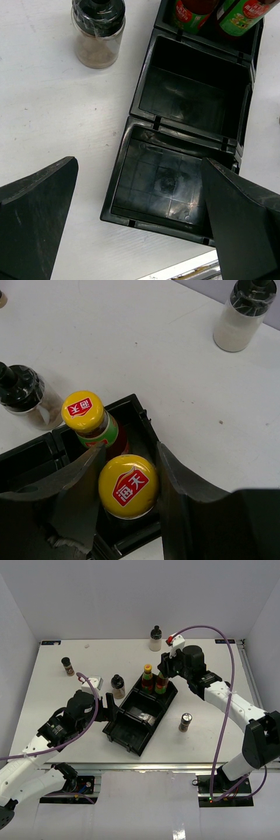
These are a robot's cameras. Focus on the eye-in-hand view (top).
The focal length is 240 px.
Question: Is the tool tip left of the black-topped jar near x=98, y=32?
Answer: no

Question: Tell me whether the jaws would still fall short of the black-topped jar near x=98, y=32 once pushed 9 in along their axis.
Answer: no

